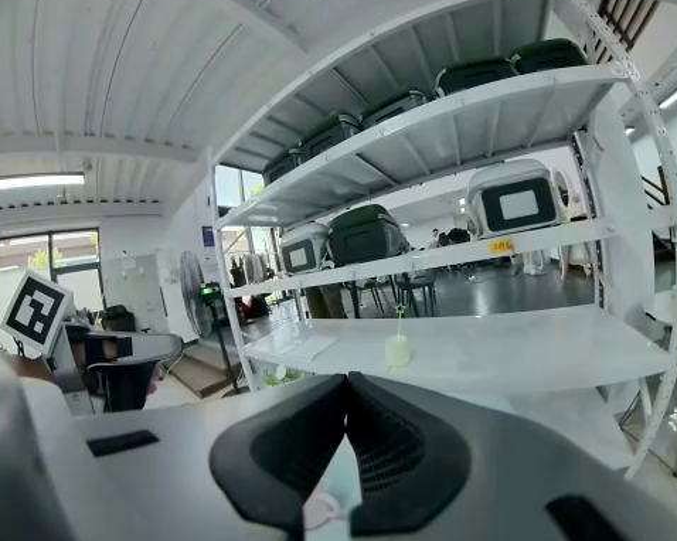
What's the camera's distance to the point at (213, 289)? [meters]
about 1.736 meters
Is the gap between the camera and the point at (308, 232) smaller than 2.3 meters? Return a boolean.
true
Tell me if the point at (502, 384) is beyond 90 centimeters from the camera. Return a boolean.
false
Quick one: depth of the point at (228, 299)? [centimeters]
about 125.7 centimeters
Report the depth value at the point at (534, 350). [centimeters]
about 56.2 centimeters
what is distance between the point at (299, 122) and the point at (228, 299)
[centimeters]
about 113.8 centimeters
